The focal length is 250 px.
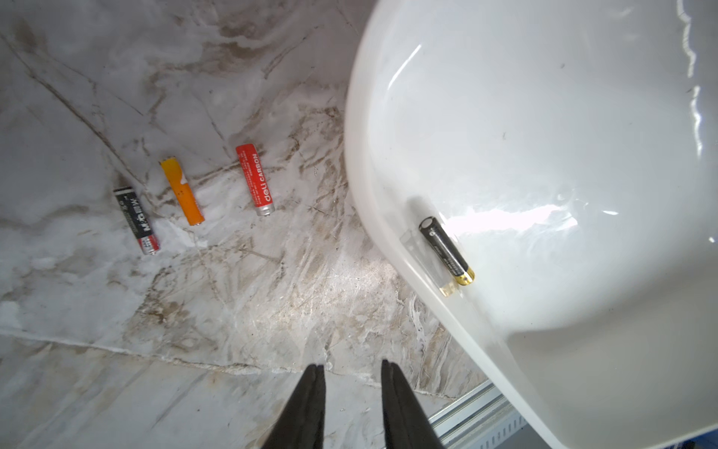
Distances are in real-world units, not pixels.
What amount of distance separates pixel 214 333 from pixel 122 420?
3.47 inches

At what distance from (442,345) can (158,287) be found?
11.31 inches

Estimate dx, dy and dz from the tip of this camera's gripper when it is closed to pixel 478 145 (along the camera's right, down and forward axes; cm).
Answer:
(6.6, -9.5, 4.1)

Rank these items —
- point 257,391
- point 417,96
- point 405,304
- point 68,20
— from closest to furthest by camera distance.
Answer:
1. point 417,96
2. point 68,20
3. point 257,391
4. point 405,304

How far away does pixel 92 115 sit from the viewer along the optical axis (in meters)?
0.15

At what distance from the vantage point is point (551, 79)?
0.12m

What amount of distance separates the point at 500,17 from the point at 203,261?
22.2 centimetres

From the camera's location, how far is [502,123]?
13.0 centimetres

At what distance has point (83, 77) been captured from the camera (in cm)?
14.9

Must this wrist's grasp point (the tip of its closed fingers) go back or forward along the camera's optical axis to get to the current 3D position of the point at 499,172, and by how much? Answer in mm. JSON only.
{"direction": "forward", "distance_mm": 48}

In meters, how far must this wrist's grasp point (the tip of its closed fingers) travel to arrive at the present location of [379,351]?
0.19

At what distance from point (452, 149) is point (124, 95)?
201mm

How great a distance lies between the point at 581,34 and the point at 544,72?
0.02 m

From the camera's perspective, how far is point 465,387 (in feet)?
1.09

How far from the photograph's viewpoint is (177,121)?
0.17 metres

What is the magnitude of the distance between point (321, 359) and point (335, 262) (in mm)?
92

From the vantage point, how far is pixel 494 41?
110 mm

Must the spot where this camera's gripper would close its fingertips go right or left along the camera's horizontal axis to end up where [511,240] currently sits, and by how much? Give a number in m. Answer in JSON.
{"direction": "right", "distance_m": 0.100}

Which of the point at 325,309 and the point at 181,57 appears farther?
the point at 325,309

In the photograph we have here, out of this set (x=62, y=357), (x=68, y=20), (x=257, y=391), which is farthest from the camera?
(x=257, y=391)

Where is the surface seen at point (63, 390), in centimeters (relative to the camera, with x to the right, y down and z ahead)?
(-20.5, 10.2, 17.6)

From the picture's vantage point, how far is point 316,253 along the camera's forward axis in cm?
22.2

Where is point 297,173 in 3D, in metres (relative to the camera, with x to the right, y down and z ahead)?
(-0.046, -0.045, 0.203)

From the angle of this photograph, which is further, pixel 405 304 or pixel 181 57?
pixel 405 304

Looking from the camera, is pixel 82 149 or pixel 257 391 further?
pixel 257 391

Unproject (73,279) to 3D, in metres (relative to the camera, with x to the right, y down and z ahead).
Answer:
(-0.186, 0.028, 0.166)

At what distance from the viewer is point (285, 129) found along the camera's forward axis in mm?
193
